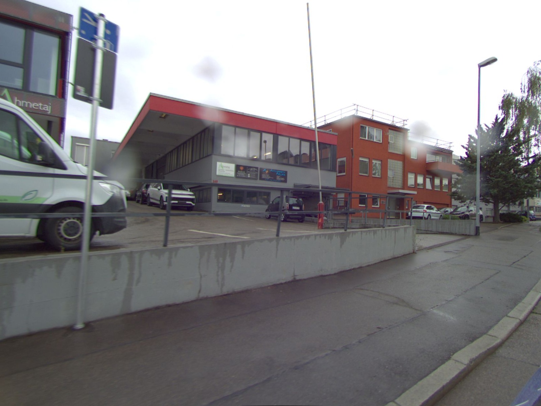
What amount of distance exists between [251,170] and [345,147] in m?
13.6

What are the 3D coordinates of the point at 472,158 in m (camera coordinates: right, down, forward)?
(17.00, -3.58, 27.64)

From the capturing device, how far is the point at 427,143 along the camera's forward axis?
136 feet

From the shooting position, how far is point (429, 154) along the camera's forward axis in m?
46.5

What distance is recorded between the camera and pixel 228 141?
26637mm

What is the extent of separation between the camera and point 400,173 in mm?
34671

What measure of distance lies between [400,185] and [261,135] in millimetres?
18784

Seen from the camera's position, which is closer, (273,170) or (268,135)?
(273,170)

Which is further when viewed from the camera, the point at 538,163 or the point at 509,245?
the point at 538,163

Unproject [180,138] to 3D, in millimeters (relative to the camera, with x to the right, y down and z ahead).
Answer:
(-7428, -5184, 28045)

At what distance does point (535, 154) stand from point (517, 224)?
246 inches

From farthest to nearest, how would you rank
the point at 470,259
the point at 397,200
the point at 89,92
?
the point at 397,200, the point at 470,259, the point at 89,92

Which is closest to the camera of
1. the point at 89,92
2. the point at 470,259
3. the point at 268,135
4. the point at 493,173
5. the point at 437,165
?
the point at 89,92

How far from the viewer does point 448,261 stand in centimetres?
838

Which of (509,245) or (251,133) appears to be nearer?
(509,245)

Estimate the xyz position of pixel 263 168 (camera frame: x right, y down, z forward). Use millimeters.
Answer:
(-468, -2242, 22526)

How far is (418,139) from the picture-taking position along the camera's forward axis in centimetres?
4042

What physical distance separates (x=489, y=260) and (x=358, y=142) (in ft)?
78.4

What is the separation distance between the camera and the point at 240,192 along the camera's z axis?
26.9m

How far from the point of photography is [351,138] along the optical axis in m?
31.4

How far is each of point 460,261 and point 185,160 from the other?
2216 centimetres

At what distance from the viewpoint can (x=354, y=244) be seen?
701cm

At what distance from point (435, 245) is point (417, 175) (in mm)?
31861
